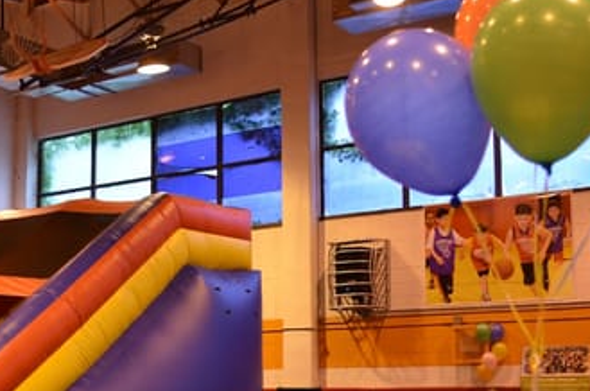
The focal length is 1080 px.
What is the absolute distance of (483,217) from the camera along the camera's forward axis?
13.2 meters

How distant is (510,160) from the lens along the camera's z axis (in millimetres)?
13283

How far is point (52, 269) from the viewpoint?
1011cm

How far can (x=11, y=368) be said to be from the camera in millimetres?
8274

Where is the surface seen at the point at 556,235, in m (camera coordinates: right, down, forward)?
(2.97, 0.48, 12.79)

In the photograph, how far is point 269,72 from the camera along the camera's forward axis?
14938 millimetres

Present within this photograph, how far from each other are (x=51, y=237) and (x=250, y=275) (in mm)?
2172

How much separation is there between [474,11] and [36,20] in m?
13.2

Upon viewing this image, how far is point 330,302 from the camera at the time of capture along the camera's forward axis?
45.8 feet

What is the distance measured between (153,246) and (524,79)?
7.18 m

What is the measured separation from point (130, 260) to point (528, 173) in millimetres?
5477

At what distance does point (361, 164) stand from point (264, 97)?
1717mm

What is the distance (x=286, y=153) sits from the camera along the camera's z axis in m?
14.5

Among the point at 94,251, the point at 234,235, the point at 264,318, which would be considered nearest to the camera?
the point at 94,251

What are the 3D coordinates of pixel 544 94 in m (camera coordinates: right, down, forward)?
(0.73, -0.30, 3.36)

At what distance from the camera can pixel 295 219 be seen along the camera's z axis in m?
14.3

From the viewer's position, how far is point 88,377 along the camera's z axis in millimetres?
9037

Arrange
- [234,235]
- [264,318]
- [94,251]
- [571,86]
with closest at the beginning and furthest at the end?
[571,86]
[94,251]
[234,235]
[264,318]

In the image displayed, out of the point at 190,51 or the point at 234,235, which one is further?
the point at 190,51

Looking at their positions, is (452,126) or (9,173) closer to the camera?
(452,126)

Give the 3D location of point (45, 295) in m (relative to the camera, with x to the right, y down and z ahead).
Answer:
(-2.13, 0.85, 9.04)

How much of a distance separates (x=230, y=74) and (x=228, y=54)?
0.29 m

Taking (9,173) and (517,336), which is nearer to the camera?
(517,336)
